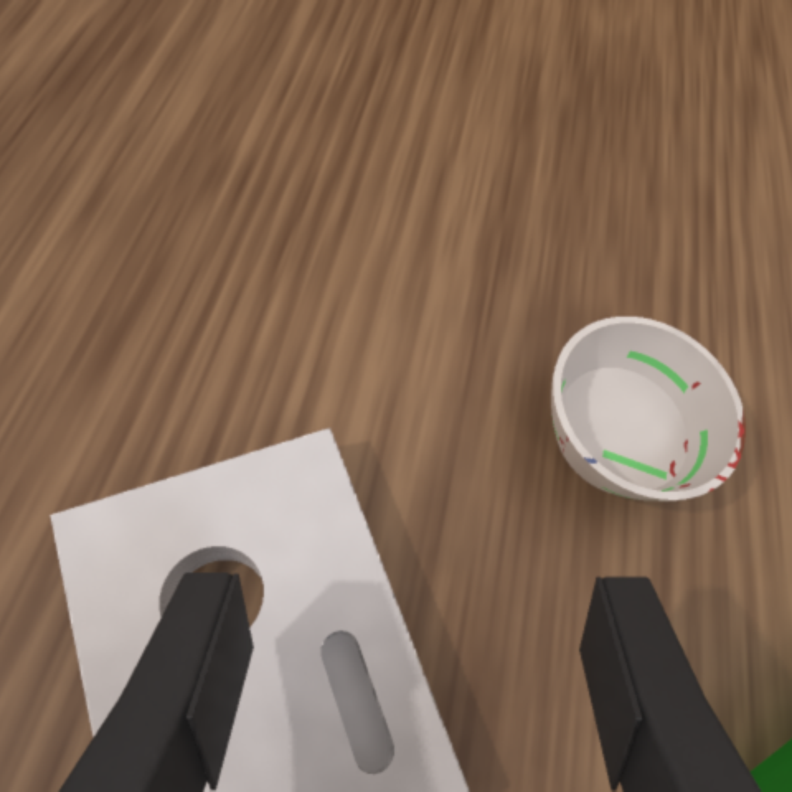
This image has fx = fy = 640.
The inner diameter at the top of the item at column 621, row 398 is 5.4 centimeters.
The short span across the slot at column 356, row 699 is 0.9 centimeters.
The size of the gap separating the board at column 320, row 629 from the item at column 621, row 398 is 5.9 centimeters.
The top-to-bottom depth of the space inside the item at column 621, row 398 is 1.8 centimeters.
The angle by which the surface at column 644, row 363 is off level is 67 degrees.
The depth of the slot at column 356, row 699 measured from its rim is 0.7 centimeters.
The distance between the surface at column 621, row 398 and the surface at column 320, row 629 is 11.6 centimeters.
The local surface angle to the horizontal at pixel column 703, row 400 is 70 degrees.
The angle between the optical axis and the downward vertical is 27 degrees.
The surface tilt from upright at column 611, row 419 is 90 degrees.
